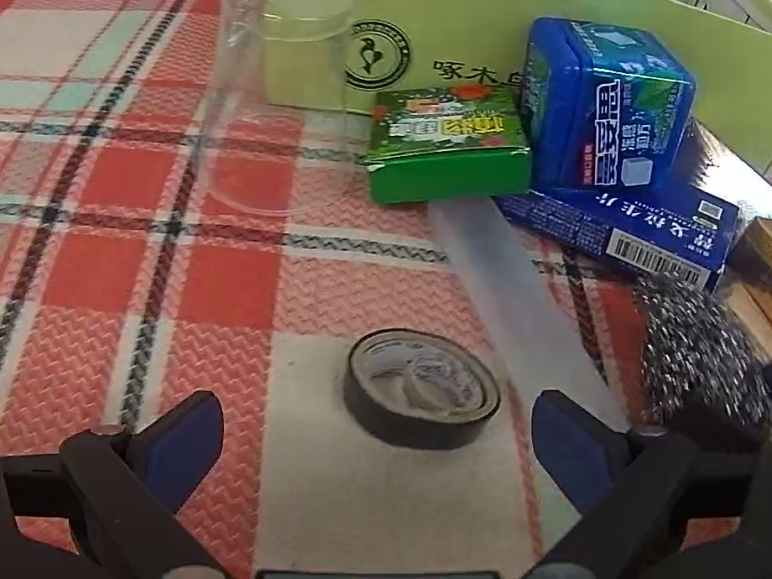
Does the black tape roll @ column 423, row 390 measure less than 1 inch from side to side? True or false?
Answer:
false
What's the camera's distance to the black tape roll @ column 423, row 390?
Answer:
0.175 metres
